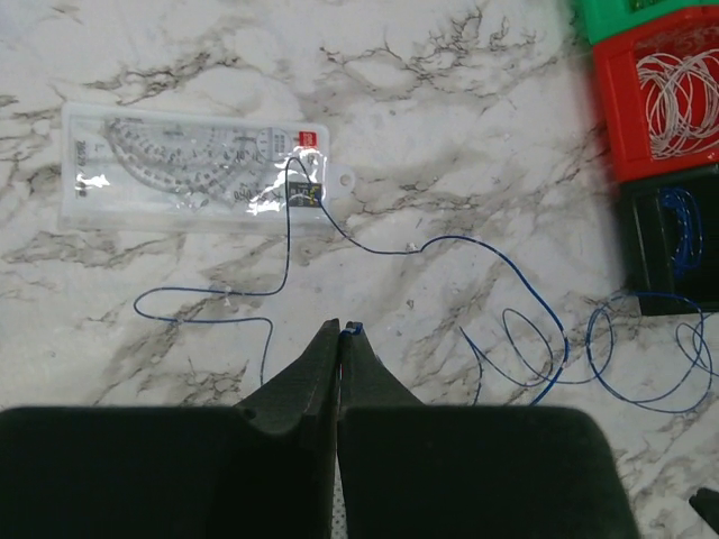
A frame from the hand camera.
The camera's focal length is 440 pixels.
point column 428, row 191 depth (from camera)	14.1 inches
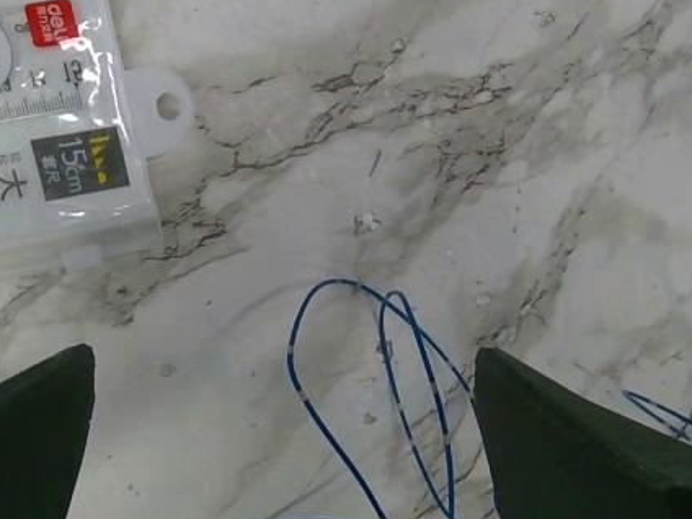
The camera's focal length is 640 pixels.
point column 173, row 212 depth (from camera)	7.9 inches
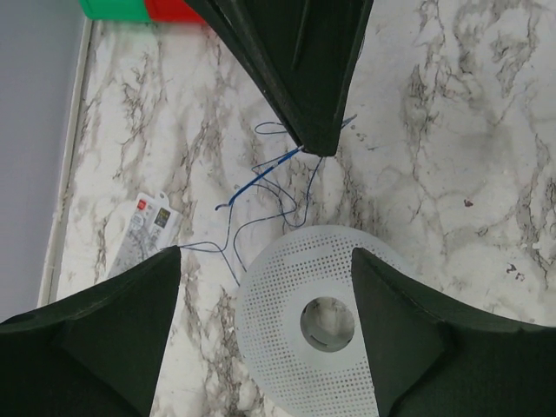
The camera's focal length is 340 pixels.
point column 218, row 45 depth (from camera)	18.8 inches
